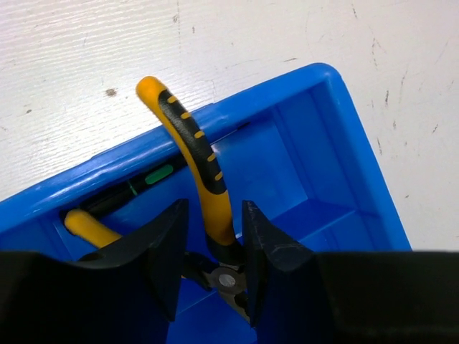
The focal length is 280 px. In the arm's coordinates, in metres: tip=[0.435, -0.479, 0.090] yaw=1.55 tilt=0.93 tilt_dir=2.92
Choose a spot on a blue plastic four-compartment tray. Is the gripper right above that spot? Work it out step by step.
Blue plastic four-compartment tray: at (292, 148)
Going straight down, the gripper lands at: (214, 206)
Error right in the picture ≈ 0.072 m
Error up in the picture ≈ 0.039 m
Picture right, in the arm's axes = (cos(yaw), sin(yaw)) = (cos(1.55), sin(1.55)) = (0.021, 1.000)
Picture up, in the arm's axes = (-sin(yaw), cos(yaw)) = (-1.000, 0.021)
Move = error right × picture right + error up × picture up = 0.072 × (0.021, 1.000) + 0.039 × (-1.000, 0.021) = (-0.037, 0.073) m
Target = tip + move = (0.435, -0.479) + (-0.037, 0.073) = (0.398, -0.406) m
Length of the move = √((-0.037)² + 0.073²) = 0.082 m
Lined up (within 0.02 m)? 0.082 ≥ 0.02, so no
